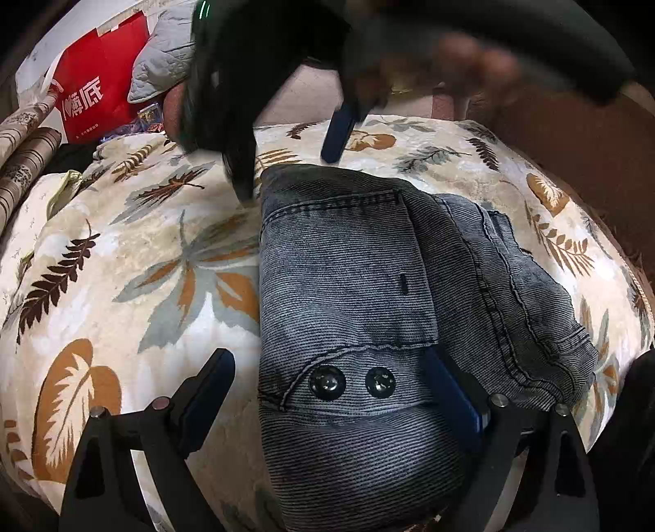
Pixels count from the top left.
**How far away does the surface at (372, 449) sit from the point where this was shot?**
Roughly 7.6 cm from the viewpoint.

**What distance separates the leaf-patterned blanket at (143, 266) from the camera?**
Estimated at 18.3 cm.

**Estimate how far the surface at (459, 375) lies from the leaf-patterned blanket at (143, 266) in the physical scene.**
24.3 cm

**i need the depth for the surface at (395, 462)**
Somewhere near 7.2 cm.

